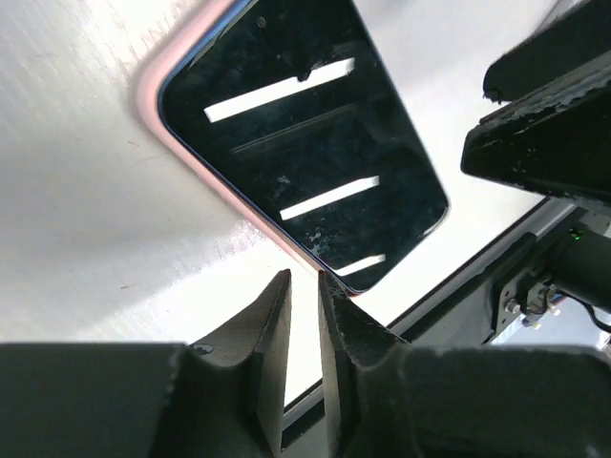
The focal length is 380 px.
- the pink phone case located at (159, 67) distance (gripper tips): 8.8 cm
